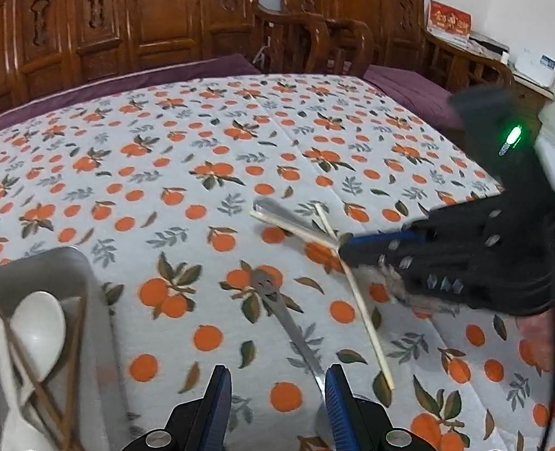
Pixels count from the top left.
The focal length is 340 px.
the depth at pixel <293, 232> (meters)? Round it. 0.30 meters
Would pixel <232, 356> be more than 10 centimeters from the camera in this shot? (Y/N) Y
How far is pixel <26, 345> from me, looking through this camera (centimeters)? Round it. 18 centimeters
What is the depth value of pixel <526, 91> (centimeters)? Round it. 118 centimeters
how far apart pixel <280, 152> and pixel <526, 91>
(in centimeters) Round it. 149 centimeters
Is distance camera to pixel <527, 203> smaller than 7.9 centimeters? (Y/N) N
